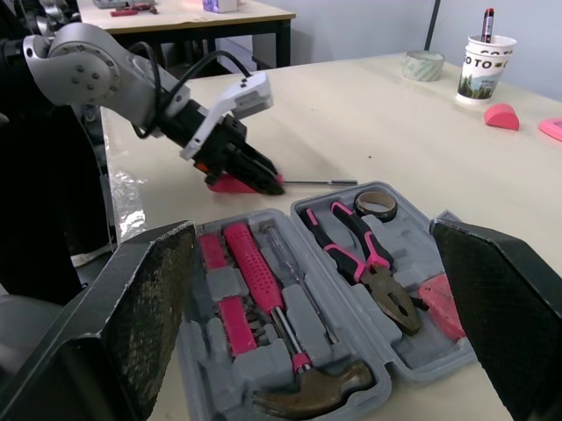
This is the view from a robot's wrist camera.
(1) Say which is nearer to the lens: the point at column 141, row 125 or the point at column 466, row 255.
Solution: the point at column 466, row 255
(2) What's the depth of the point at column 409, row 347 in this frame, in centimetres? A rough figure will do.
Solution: 23 centimeters
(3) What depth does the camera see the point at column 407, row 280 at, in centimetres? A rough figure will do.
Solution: 28 centimeters
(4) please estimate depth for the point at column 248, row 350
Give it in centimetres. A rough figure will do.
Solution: 23 centimeters
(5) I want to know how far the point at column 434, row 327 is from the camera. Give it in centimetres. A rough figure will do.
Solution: 25 centimeters
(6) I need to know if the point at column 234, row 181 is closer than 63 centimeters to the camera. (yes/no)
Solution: yes
